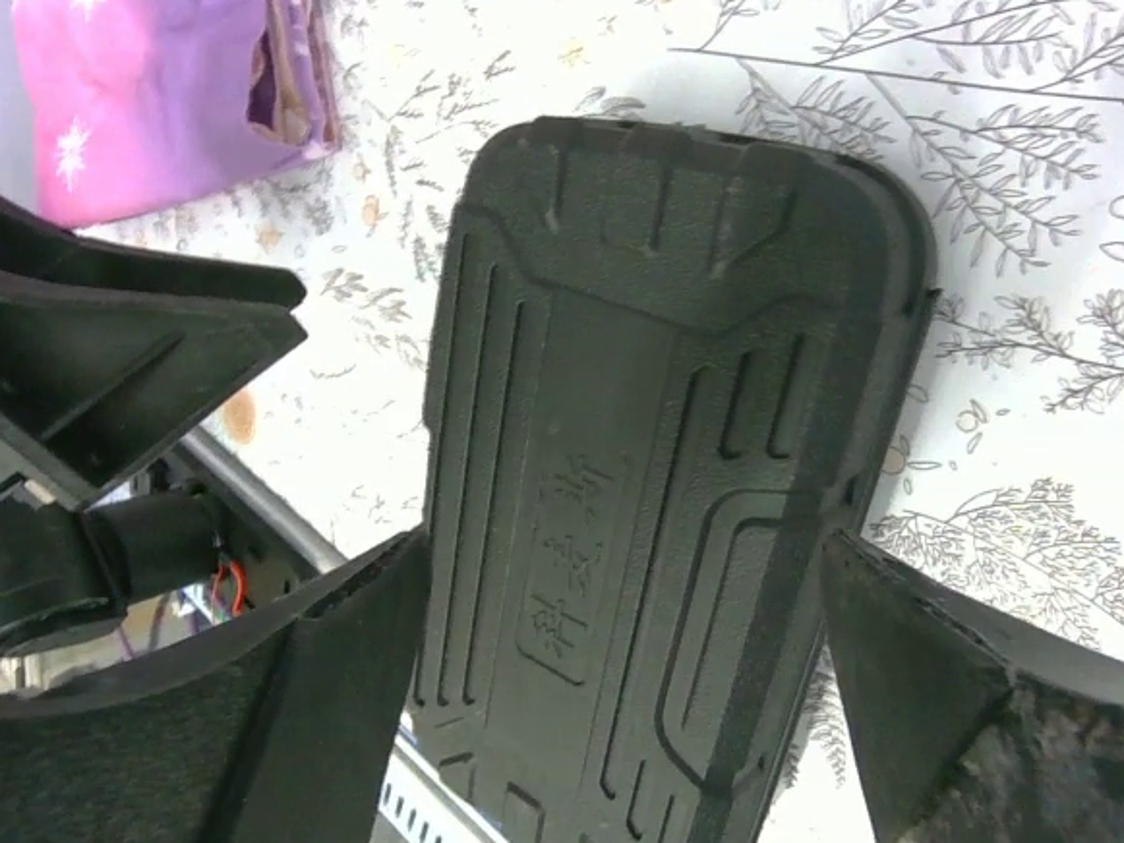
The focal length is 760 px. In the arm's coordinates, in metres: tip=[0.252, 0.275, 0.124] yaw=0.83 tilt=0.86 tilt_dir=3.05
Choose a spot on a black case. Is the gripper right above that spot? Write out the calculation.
Black case: at (681, 321)
Where the gripper would land: (752, 483)
Offset right in the image ≈ -0.021 m
Offset up in the image ≈ 0.041 m
Image right, in the arm's axes = (cos(yaw), sin(yaw)) = (cos(0.83), sin(0.83)) = (0.675, 0.738)
Image up, in the arm's axes = (-sin(yaw), cos(yaw)) = (-0.738, 0.675)
Move = offset right × image right + offset up × image up = -0.021 × (0.675, 0.738) + 0.041 × (-0.738, 0.675) = (-0.044, 0.012) m
New position = tip + move = (0.252, 0.275) + (-0.044, 0.012) = (0.208, 0.287) m
Distance to move = √((-0.044)² + 0.012²) = 0.046 m
Lined up (within 0.02 m)? 0.046 ≥ 0.02, so no
